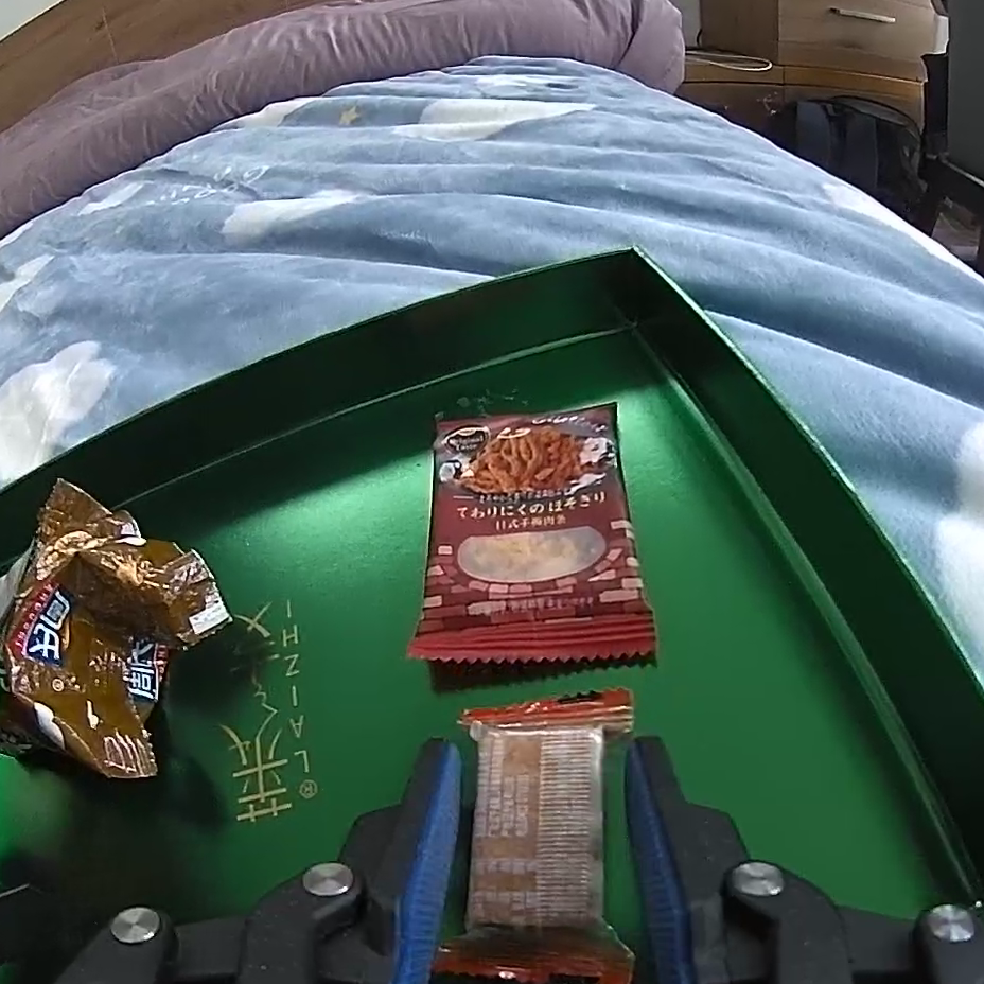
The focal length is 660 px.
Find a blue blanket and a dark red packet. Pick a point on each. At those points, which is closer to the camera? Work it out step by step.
Blue blanket: pixel (455, 196), depth ≈ 30.3 cm
Dark red packet: pixel (531, 541), depth ≈ 16.0 cm
Comparison: 16.0 < 30.3
Closer to the camera: dark red packet
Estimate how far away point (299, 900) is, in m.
0.073
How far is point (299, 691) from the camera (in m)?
0.156
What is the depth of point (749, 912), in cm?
7.2
